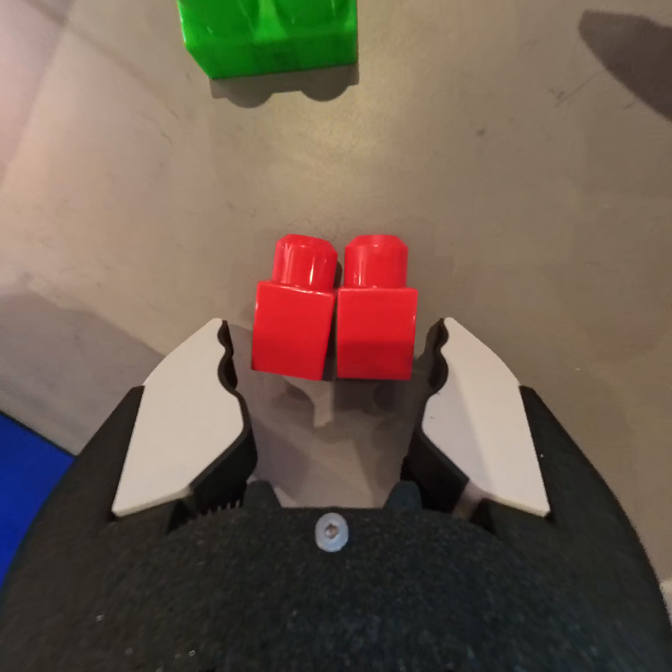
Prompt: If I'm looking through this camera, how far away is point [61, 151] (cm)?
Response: 13.2 centimeters

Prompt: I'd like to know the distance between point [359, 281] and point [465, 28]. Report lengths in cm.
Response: 11.0 centimeters

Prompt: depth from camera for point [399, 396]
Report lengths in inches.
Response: 6.1 inches

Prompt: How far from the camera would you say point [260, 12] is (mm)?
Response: 99 millimeters

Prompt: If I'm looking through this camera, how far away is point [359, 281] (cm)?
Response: 11.2 centimeters

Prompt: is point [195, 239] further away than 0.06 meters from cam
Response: Yes

